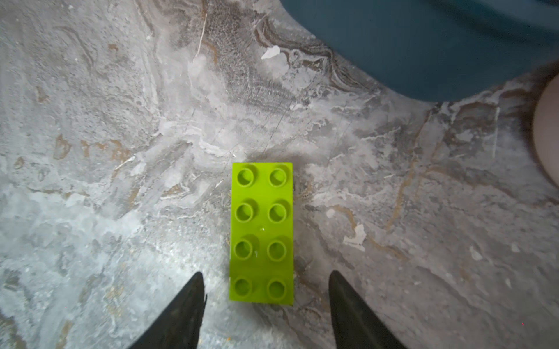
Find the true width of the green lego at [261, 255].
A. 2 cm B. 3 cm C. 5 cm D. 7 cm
B. 3 cm
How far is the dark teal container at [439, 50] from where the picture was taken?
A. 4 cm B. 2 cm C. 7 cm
C. 7 cm
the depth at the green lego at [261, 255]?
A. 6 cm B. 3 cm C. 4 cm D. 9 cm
D. 9 cm
